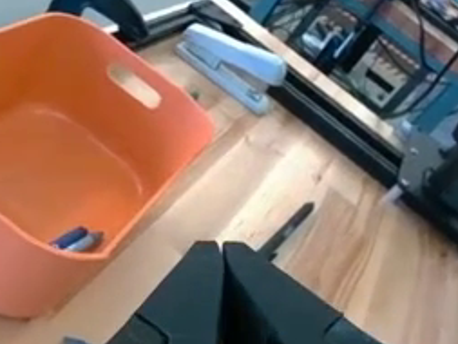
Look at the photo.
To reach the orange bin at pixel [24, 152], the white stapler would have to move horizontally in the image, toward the left.
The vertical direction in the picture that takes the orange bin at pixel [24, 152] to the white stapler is up.
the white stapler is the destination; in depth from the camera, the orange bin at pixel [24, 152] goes farther
